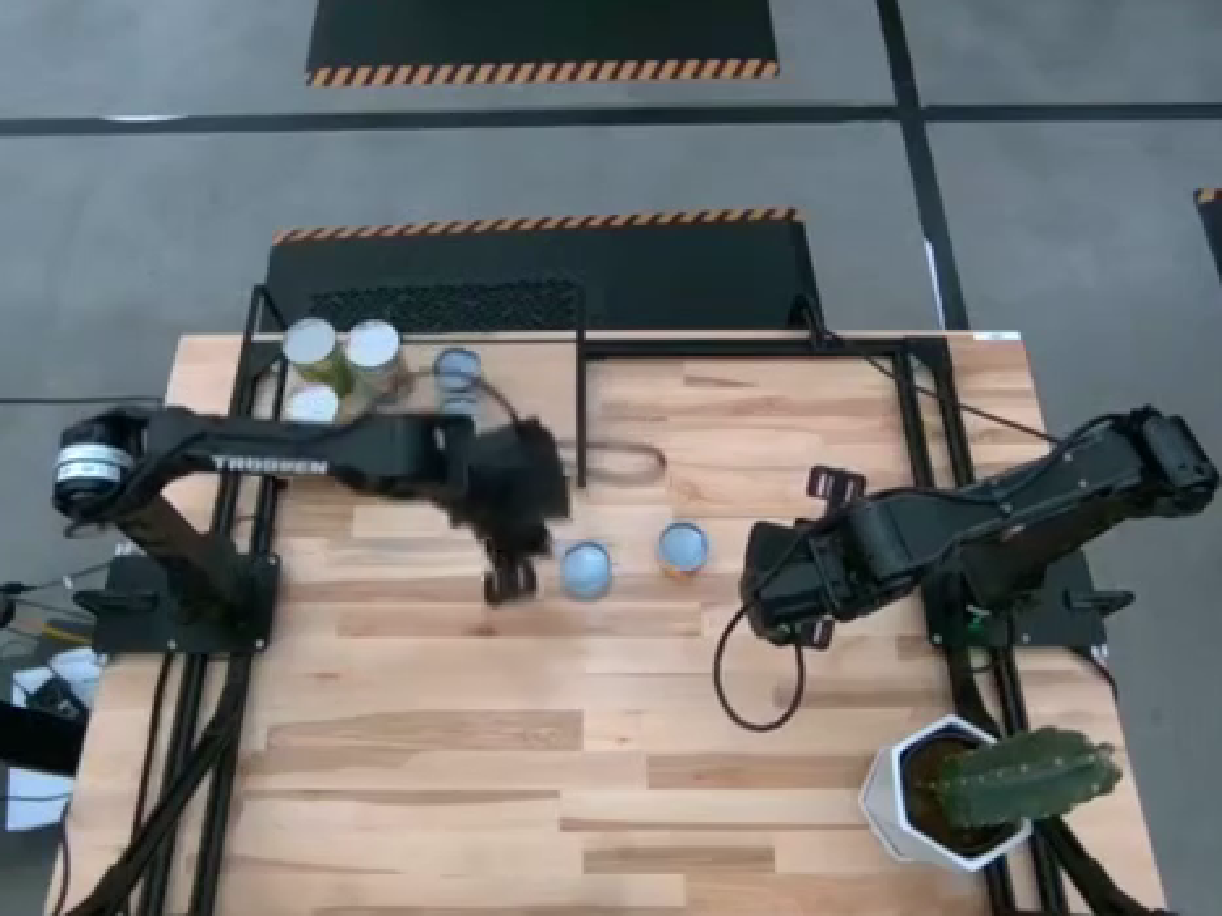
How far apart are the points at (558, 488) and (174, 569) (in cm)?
41.0
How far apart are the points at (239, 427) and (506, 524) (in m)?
0.273
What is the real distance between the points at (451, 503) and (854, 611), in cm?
37.1
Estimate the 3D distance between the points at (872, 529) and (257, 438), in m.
0.503
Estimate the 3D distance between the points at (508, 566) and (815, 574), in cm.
29.6
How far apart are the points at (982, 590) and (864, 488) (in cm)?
20.1
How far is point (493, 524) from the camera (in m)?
0.831
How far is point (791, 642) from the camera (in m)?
0.831
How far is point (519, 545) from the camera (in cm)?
84.9
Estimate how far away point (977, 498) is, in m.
0.657
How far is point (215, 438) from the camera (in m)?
0.670
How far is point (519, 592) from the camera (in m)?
0.816
